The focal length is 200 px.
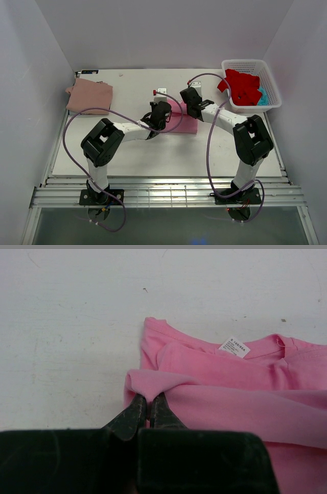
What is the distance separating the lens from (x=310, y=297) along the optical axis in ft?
0.994

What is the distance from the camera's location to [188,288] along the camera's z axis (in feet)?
0.996

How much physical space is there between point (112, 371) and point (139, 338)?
0.059m

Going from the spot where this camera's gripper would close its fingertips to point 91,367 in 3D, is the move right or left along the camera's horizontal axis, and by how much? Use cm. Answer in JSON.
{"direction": "left", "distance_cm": 8.0}

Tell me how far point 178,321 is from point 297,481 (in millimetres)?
224

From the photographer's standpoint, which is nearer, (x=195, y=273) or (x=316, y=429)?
(x=316, y=429)

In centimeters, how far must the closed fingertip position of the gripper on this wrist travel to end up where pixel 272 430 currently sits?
9.9

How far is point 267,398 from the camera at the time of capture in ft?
0.517

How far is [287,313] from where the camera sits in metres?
0.291

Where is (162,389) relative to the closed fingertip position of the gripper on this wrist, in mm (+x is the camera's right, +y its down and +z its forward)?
(7, -6, -10)

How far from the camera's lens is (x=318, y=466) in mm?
182

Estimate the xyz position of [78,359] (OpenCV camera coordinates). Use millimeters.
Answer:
(-104, -18, 257)

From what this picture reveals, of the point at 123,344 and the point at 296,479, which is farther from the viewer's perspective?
the point at 123,344

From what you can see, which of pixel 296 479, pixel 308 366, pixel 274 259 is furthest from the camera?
pixel 274 259

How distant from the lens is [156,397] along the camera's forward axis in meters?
0.128

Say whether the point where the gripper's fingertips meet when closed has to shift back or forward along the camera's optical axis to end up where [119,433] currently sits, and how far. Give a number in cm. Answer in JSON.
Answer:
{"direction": "back", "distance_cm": 7.6}

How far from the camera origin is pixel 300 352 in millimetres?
233

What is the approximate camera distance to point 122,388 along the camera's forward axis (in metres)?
0.244

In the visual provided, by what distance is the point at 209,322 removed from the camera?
28.2 centimetres

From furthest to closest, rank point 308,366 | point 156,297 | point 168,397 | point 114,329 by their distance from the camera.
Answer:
point 156,297 → point 114,329 → point 308,366 → point 168,397

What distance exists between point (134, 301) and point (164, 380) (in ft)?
0.620

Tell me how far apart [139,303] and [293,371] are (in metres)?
0.218

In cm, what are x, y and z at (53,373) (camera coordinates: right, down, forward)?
(-13.4, 0.0, 25.0)

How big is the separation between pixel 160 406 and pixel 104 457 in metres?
0.070

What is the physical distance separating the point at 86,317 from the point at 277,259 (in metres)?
0.324

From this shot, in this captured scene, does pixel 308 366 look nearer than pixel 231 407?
No

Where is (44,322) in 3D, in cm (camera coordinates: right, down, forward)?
(-16.0, -7.1, 27.6)
